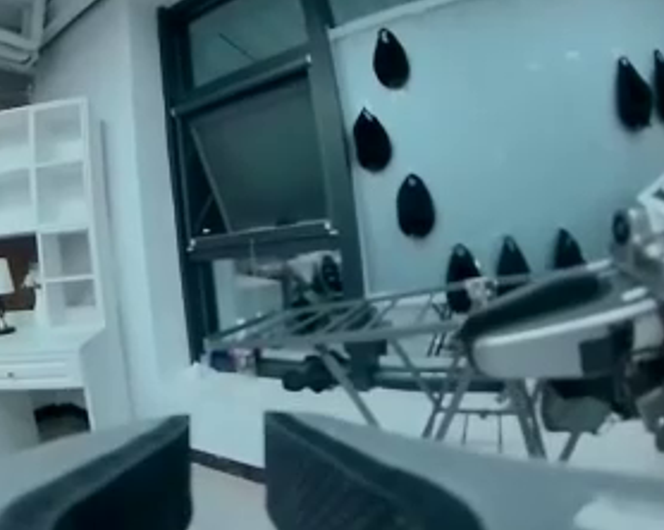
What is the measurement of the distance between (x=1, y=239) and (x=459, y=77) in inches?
97.29

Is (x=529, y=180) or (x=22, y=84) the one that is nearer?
(x=529, y=180)

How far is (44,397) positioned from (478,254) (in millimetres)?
2658

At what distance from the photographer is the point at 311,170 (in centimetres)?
173.4

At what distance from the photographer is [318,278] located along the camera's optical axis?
1.76m

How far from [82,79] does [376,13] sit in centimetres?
171.0

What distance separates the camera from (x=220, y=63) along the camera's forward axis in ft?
6.03

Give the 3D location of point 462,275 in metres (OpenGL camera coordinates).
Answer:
(0.511, -0.044, -1.468)

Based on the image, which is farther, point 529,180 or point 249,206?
point 249,206

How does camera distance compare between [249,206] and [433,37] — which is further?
[249,206]

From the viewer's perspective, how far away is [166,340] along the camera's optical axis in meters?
1.70

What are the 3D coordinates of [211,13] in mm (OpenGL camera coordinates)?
(-640, 1533, -1804)

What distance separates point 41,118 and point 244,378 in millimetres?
1709

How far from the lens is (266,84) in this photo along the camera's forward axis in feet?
5.30

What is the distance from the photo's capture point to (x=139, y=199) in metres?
1.57

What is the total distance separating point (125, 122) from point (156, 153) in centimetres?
23.6

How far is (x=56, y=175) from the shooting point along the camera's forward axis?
1408 mm

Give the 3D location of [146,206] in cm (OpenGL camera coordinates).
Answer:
(-90.7, 29.2, -161.7)

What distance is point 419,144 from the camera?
1499 millimetres

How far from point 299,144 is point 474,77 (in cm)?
83.3

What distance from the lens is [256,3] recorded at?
1.71m
